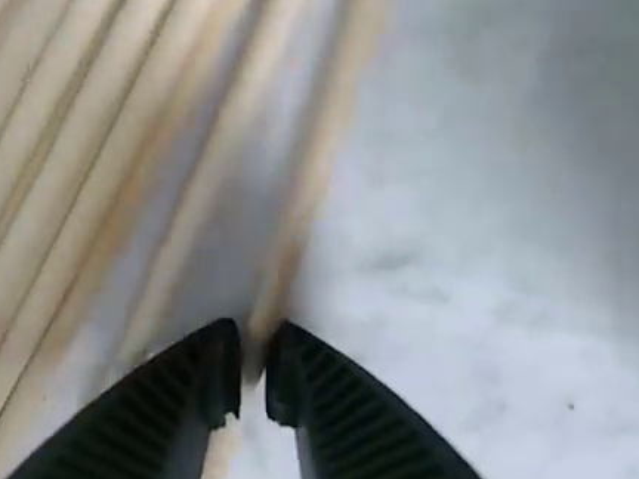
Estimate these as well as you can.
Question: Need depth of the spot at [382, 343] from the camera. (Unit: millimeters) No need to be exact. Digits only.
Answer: 134

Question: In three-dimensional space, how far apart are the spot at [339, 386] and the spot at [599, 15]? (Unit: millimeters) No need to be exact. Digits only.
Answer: 75

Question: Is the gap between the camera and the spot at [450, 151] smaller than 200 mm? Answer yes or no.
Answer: yes

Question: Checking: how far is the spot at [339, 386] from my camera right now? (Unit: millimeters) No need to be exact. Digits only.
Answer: 111

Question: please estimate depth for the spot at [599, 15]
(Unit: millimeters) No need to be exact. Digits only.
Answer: 116

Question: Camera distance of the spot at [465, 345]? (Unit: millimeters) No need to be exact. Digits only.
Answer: 134

